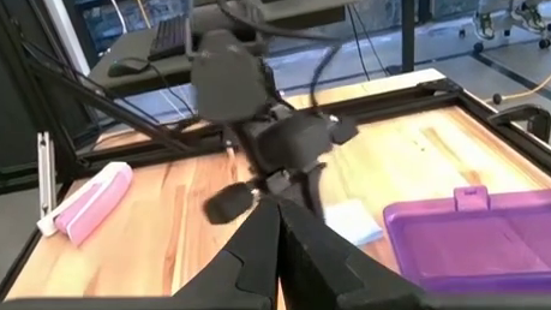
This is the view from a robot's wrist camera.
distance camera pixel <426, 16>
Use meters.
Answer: 3.542
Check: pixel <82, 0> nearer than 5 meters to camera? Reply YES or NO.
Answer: YES
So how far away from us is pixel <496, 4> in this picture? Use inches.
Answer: 111.4
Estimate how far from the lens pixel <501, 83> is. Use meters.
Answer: 2.694
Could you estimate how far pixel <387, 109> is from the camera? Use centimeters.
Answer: 72.5
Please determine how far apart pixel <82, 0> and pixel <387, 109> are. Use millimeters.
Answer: 3458
